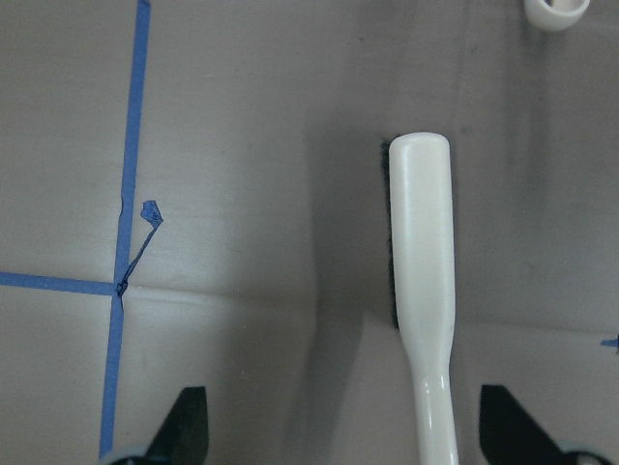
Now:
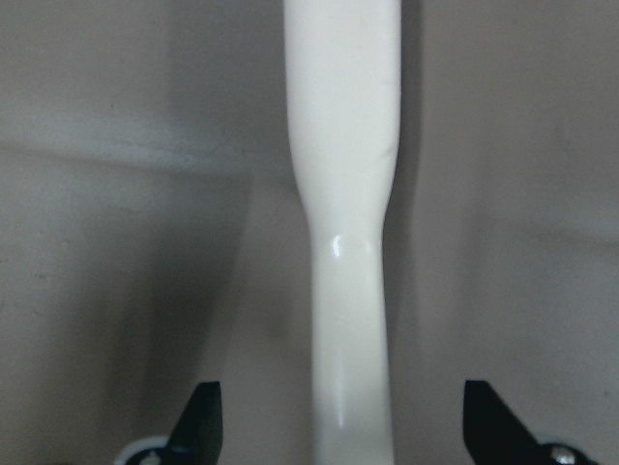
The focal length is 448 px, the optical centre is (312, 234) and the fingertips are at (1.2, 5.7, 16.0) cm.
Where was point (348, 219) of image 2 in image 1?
[432, 367]
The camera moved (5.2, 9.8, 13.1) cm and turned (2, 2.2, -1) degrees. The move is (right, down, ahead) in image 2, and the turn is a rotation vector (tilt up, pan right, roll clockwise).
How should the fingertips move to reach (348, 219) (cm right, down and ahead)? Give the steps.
In image 1: (432, 367)
Lens distortion: small
Without the rotation = (432, 367) rotated by (-2, -2.2, 1) degrees = (412, 385)
Parallax in y = 385 − 219 = 166 px
Pixels from centre = 385 − 234 = 151 px
Depth = (focal length × move down − pixels from centre × move ahead) / parallax = (448 × 9.8 − 151 × 13.1) / 166 = (4390.4 − 1978.1) / 166 = 2412.3 / 166 = 14.5 cm
Right of the camera = (x − centre x) × depth / focal length = (348 − 312) × 14.5 / 448 = 1.2 cm
Down from the camera = (y − centre y) × depth / focal length = (219 − 234) × 14.5 / 448 = -0.5 cm
Offset = (right, down, depth) − fingertips = (1.2, -0.5, 14.5) − (1.2, 5.7, 16.0) = (0.0, -6.2, -1.5) cm
Would the fingertips close on that exact spot? no
